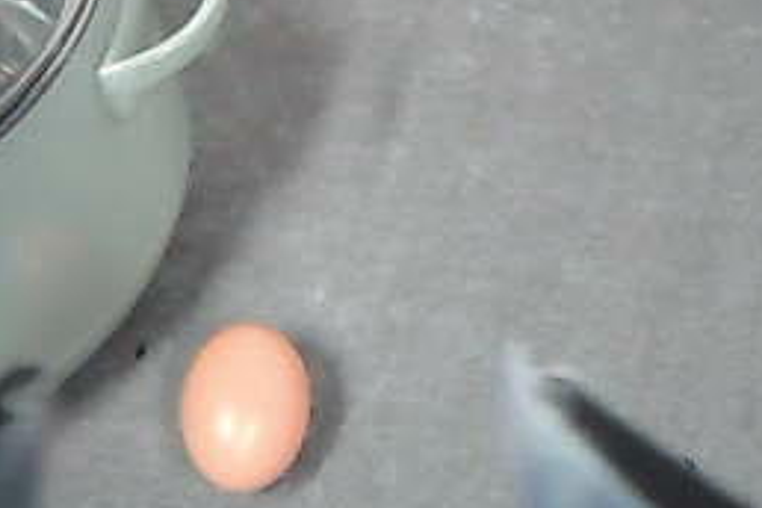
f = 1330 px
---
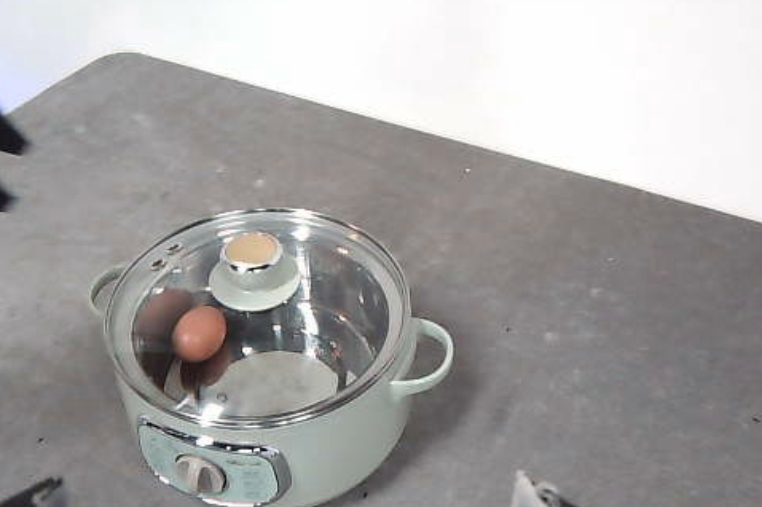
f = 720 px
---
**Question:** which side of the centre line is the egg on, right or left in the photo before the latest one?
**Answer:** Left.

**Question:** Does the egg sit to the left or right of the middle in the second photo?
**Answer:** Left.

